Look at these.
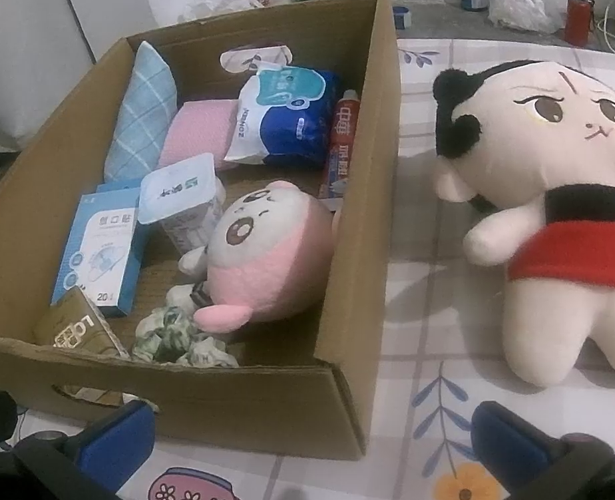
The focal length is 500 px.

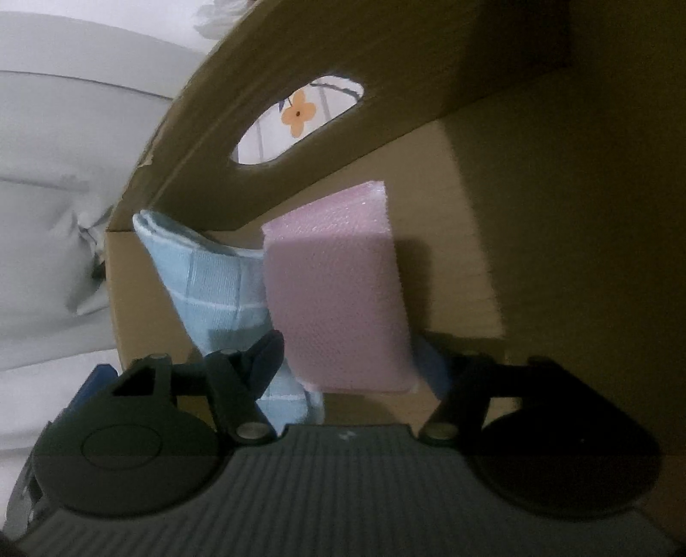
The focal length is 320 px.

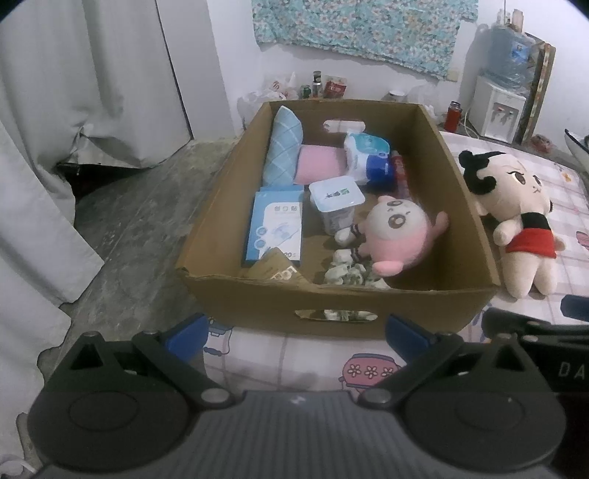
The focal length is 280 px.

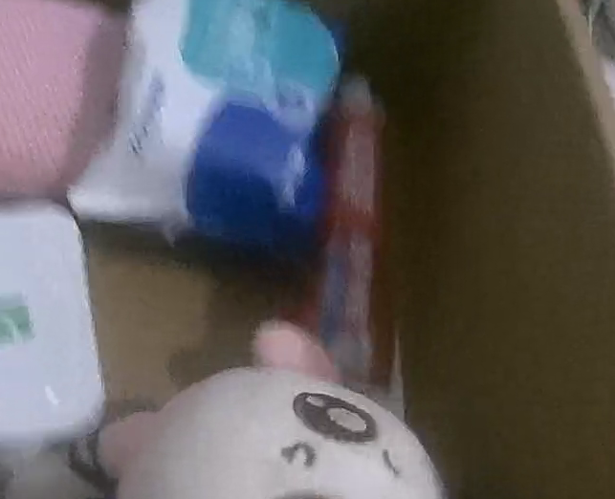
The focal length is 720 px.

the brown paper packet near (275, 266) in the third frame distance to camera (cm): 28.2
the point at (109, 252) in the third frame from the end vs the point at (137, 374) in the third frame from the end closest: point at (137, 374) in the third frame from the end
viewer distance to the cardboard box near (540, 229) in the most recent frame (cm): 18.6
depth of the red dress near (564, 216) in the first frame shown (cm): 19.0
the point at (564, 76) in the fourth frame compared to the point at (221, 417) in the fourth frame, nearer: point at (221, 417) in the fourth frame
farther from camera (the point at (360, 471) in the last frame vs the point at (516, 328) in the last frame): point at (516, 328) in the last frame
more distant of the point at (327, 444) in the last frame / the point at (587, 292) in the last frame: point at (587, 292) in the last frame
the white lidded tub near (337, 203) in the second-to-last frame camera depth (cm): 30.8
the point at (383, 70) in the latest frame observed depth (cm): 32.9
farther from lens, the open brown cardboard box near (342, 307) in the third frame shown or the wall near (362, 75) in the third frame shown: wall
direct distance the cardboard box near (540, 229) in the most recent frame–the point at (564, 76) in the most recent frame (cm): 4.7
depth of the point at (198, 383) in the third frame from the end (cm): 8.1
